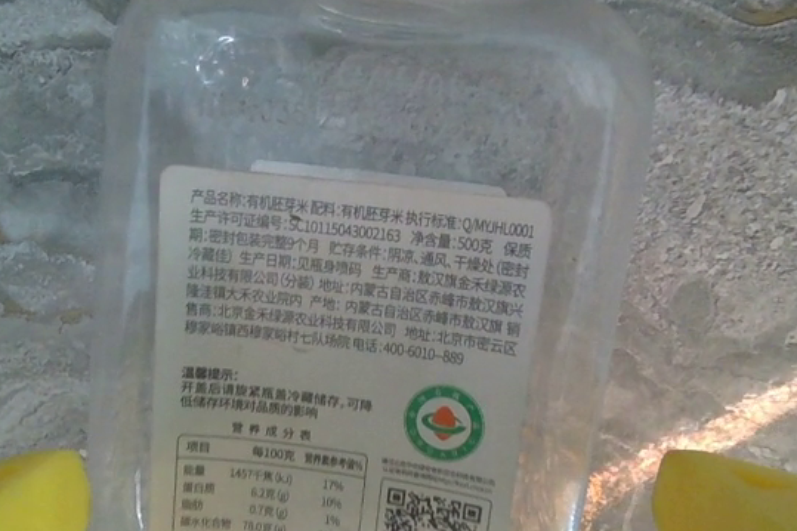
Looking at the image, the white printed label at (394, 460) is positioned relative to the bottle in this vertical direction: down.
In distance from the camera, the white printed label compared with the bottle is closer.
